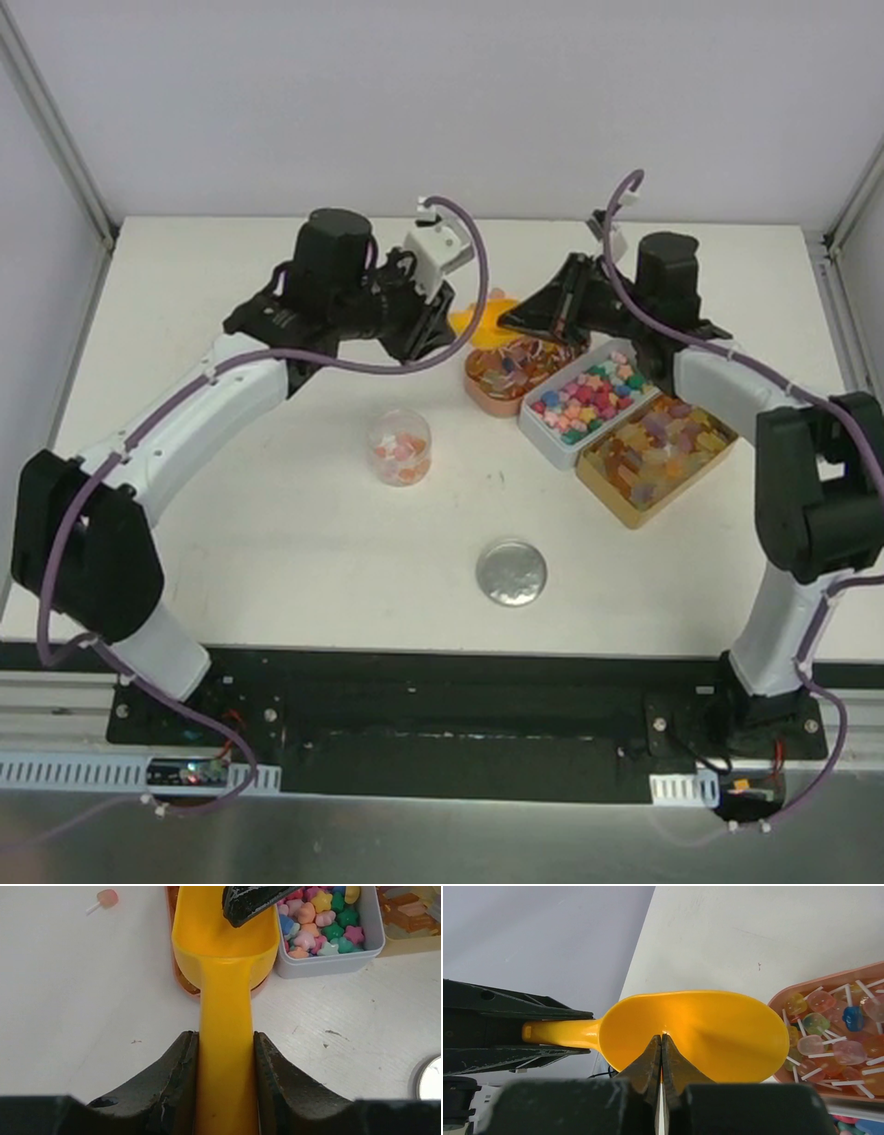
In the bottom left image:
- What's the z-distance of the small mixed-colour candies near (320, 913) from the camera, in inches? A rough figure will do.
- The small mixed-colour candies near (320, 913) has a depth from the camera of 14 inches.
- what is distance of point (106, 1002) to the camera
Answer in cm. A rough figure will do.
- The estimated depth of point (106, 1002) from the camera is 38 centimetres.
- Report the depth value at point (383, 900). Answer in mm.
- The camera is separated from point (383, 900) by 355 millimetres.
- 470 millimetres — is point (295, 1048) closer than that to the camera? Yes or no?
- yes
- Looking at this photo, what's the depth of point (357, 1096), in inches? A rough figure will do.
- The depth of point (357, 1096) is 13 inches.
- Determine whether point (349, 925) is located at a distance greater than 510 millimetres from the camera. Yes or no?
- no
